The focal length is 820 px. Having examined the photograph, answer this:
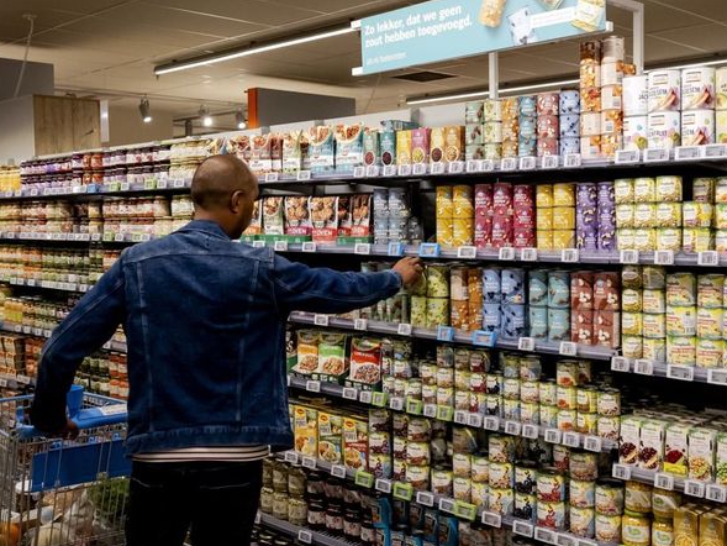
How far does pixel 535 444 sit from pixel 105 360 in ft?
11.3

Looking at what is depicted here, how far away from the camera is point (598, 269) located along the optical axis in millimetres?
3308

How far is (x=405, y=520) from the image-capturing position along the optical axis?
3.90 m

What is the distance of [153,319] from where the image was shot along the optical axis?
8.25 feet

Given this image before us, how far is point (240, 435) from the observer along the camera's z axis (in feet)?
8.39

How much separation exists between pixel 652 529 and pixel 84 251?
4617 mm

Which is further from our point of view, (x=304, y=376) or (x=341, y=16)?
(x=341, y=16)

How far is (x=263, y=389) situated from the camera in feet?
8.59

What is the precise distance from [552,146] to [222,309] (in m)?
1.47

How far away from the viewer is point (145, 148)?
210 inches

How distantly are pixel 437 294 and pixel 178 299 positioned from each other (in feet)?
4.66

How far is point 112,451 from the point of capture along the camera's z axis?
343 cm

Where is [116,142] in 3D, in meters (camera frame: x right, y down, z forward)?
(-5.48, -2.91, 18.40)

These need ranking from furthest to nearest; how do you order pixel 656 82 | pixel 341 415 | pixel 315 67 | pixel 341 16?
pixel 315 67
pixel 341 16
pixel 341 415
pixel 656 82

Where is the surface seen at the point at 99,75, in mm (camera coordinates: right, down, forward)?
(-4058, -3041, 12699)

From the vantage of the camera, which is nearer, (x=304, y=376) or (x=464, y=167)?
(x=464, y=167)

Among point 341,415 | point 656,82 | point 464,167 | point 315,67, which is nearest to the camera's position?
point 656,82

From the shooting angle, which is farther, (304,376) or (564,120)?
(304,376)

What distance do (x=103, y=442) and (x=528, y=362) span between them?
1.76 metres

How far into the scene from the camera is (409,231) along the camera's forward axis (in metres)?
3.78

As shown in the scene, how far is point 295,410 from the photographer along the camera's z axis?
14.1ft

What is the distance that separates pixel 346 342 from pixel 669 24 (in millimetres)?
7432

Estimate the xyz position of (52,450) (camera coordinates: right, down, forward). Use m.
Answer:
(-1.20, 0.68, 3.28)
